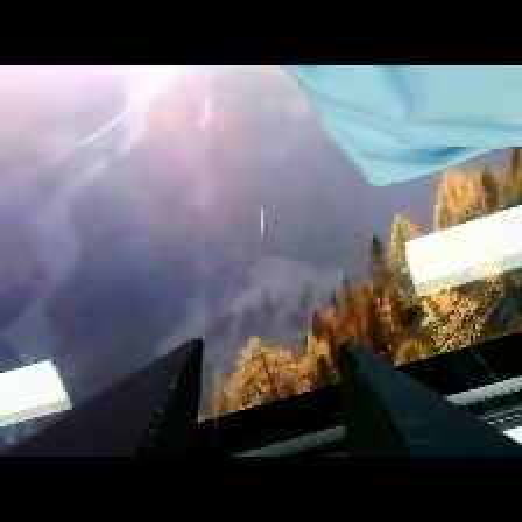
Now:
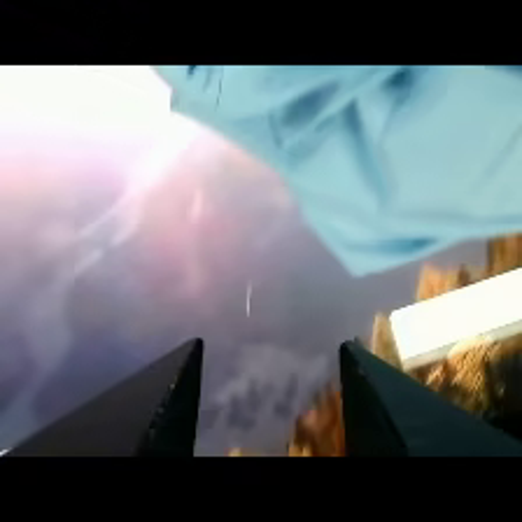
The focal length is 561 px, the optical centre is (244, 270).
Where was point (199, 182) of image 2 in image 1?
[209, 91]
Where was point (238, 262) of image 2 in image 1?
[251, 177]
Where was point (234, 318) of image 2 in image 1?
[245, 236]
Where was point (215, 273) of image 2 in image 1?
[226, 190]
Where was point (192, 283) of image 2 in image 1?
[202, 199]
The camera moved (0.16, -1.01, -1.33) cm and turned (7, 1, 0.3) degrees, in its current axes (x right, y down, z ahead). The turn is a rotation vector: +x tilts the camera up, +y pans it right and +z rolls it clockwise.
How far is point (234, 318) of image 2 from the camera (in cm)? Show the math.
In image 1: (245, 236)
Lens distortion: small
Without the rotation = (245, 236) rotated by (-7, -1, -0.3) degrees = (235, 305)
Parallax in y = 305 - 318 = -13 px
Pixels from centre = 305 - 270 = 35 px
Depth = (focal length * move down - pixels from centre * move ahead) / parallax = (561 * (-1.01) - 35 * (-1.33)) / (-13) = (-566.61 - (-46.55)) / (-13) = -520.06 / (-13) = 40.0 cm
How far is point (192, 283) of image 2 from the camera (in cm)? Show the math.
In image 1: (202, 199)
Lens distortion: small
Without the rotation = (202, 199) rotated by (-7, -1, -0.3) degrees = (192, 268)
Parallax in y = 268 - 283 = -15 px
Pixels from centre = 268 - 270 = -2 px
Depth = (focal length * move down - pixels from centre * move ahead) / parallax = (561 * (-1.01) - (-2) * (-1.33)) / (-15) = (-566.61 - 2.66) / (-15) = -569.27 / (-15) = 38.0 cm
